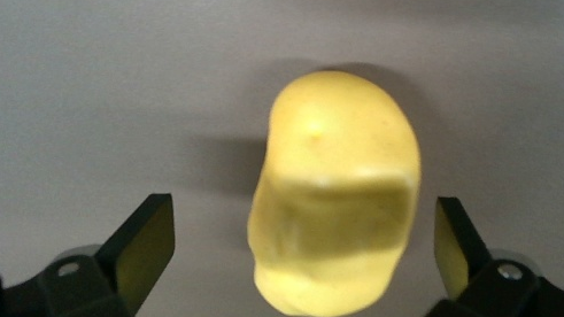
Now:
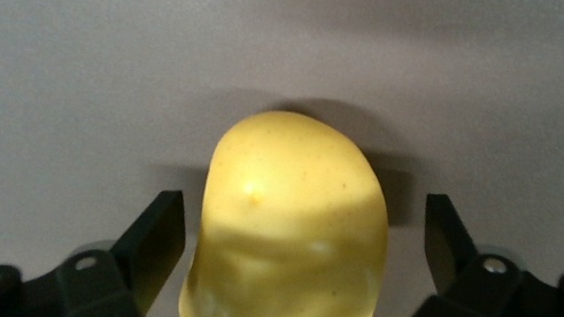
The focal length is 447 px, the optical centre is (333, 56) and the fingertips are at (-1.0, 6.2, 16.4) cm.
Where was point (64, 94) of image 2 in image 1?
[96, 87]
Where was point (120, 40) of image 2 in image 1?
[141, 38]
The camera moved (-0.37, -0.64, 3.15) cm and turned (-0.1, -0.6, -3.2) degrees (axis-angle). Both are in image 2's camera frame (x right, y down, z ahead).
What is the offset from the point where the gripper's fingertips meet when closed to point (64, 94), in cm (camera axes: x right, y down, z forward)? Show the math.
In image 1: (96, 87)
Lens distortion: small
With the camera's turn undone = (96, 87) rotated by (0.1, 0.6, 3.2) degrees = (101, 73)
Parallax in x = 101 - 64 = 37 px
Pixels from centre = 101 - 333 = -232 px
Depth = (focal length · move right - pixels from centre · move ahead) / parallax = (447 · (-0.37) - (-232) · 3.15) / 37 = (-165.39 - (-730.8)) / 37 = 565.41 / 37 = 15.3 cm
Right of the camera = (x - centre x) · depth / focal length = (64 - 333) · 15.3 / 447 = -9.2 cm
Down from the camera = (y - centre y) · depth / focal length = (94 - 56) · 15.3 / 447 = 1.3 cm
Offset = (right, down, depth) - fingertips = (-9.2, 1.3, 15.3) - (-1.0, 6.2, 16.4) = (-8.2, -4.9, -1.1) cm
Is that point where the fingertips would close? no
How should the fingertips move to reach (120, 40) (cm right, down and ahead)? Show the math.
In image 1: (141, 38)
Lens distortion: small
With the camera's turn undone = (141, 38) rotated by (0.1, 0.6, 3.2) degrees = (148, 27)
Parallax in x = 148 - 120 = 28 px
Pixels from centre = 148 - 333 = -185 px
Depth = (focal length · move right - pixels from centre · move ahead) / parallax = (447 · (-0.37) - (-185) · 3.15) / 28 = (-165.39 - (-582.75)) / 28 = 417.36 / 28 = 14.9 cm
Right of the camera = (x - centre x) · depth / focal length = (120 - 333) · 14.9 / 447 = -7.1 cm
Down from the camera = (y - centre y) · depth / focal length = (40 - 56) · 14.9 / 447 = -0.5 cm
Offset = (right, down, depth) - fingertips = (-7.1, -0.5, 14.9) - (-1.0, 6.2, 16.4) = (-6.1, -6.7, -1.5) cm
Is that point where the fingertips would close? no
